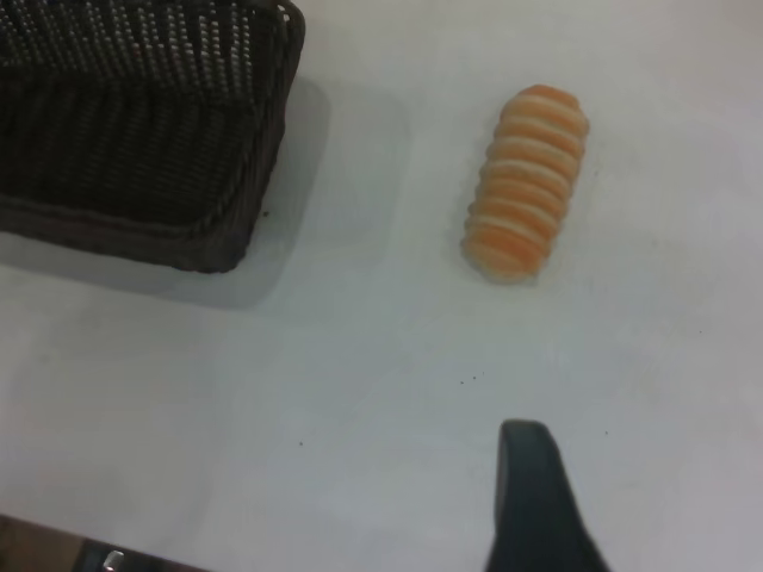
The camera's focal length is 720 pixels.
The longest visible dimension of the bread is 14.5 cm.
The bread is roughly 6.2 cm across.
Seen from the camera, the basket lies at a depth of 56.6 cm.
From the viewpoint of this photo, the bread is 48.0 cm away.
